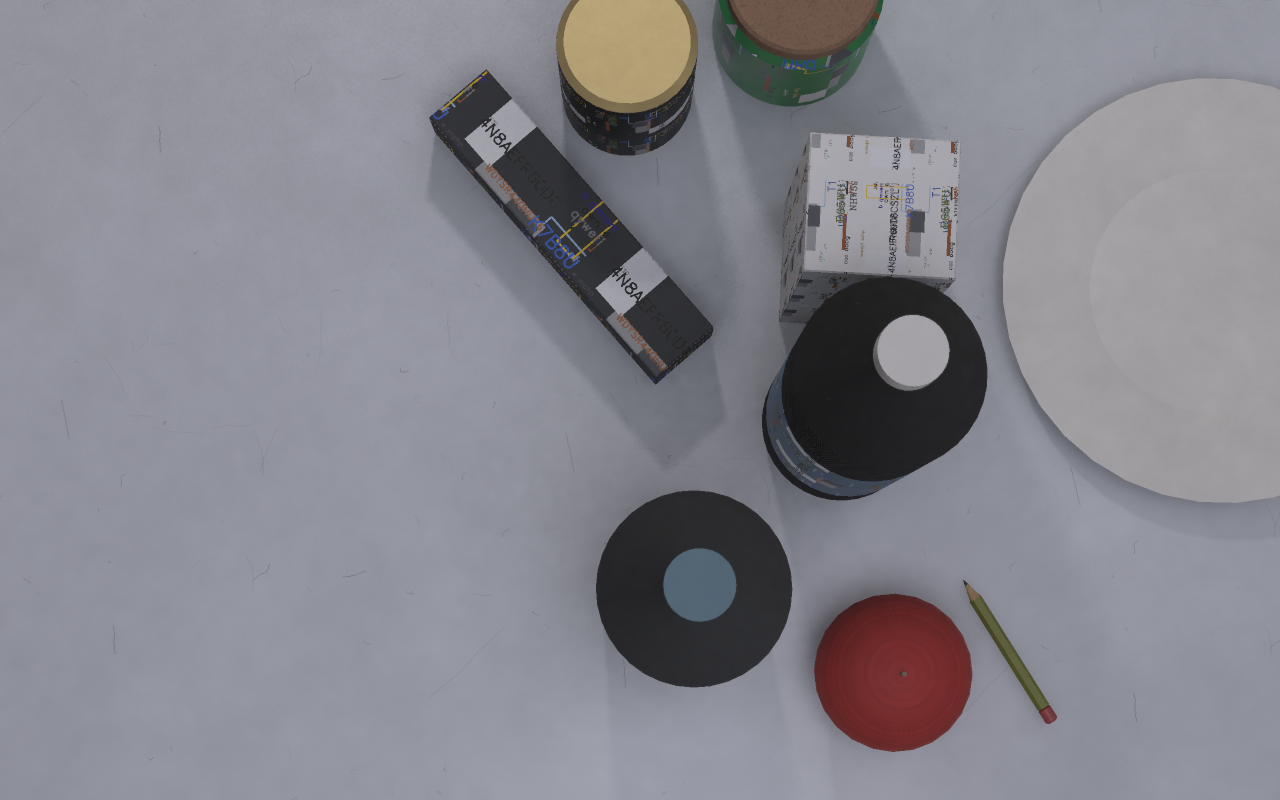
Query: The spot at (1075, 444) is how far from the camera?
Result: About 1.190 meters
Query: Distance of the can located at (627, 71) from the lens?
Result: About 1.113 meters
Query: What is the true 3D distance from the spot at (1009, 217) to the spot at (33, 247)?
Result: About 0.551 meters
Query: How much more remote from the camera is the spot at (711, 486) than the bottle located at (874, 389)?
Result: About 0.276 meters
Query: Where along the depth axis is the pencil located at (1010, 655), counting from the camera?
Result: About 1.185 meters
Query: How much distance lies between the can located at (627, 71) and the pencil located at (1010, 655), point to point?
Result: About 0.382 meters
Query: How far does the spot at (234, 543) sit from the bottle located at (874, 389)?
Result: About 0.433 meters
